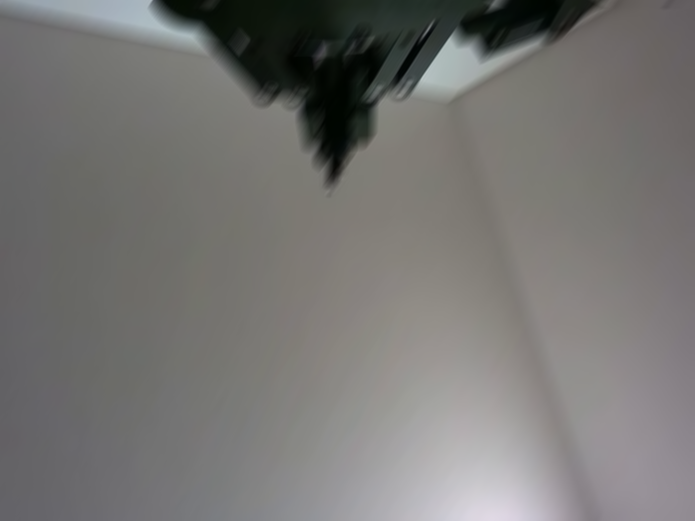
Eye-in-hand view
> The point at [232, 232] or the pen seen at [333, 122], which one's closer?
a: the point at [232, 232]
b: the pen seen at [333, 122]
b
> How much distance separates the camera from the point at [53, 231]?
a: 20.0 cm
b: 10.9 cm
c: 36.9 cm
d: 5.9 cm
c
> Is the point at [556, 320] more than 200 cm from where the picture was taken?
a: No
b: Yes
a
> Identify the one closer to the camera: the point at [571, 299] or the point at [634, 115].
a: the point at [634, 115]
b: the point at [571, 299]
a
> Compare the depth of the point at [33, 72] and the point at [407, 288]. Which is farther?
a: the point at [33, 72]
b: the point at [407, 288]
b
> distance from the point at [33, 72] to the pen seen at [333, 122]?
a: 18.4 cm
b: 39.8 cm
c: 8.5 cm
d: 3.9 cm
b
